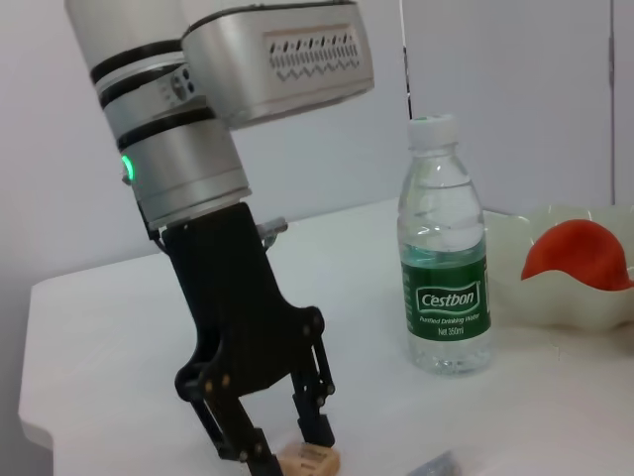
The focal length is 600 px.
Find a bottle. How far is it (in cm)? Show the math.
Pixel: (441, 218)
Edge pixels: (432, 116), (452, 374)
Span in pixels = √((452 - 432)² + (374 - 116)²) = 259 px
Real span ≈ 17.7 cm
Distance from the camera = focal length · real span / span in pixels = 600 · 17.7 / 259 = 41.0 cm
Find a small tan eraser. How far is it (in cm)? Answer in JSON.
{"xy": [300, 458], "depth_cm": 33.0}
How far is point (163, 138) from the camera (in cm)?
27.2
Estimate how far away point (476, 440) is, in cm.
34.8
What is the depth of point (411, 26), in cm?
93.3
